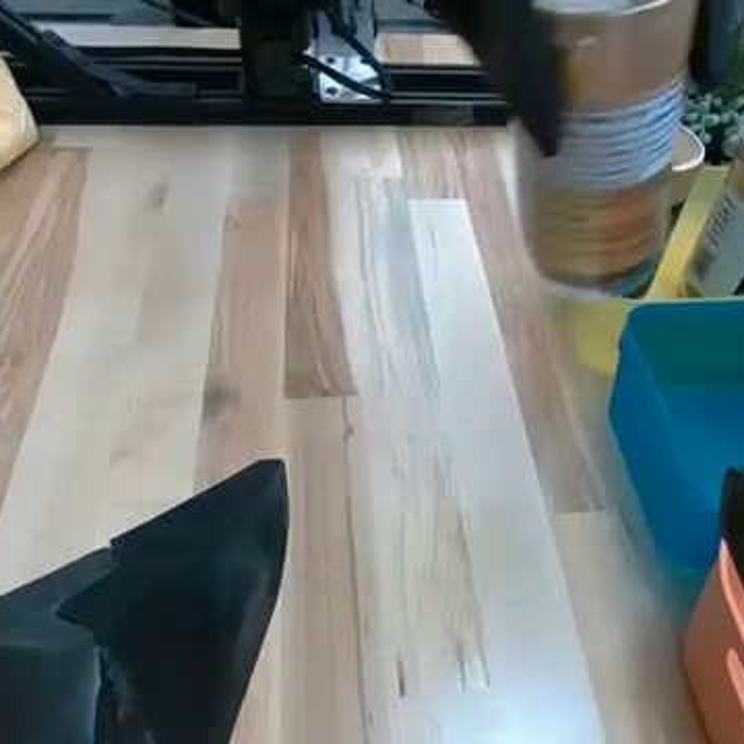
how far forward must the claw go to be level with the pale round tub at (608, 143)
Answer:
About 132 millimeters
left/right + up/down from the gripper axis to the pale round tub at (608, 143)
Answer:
41 millimeters right, then 50 millimeters up
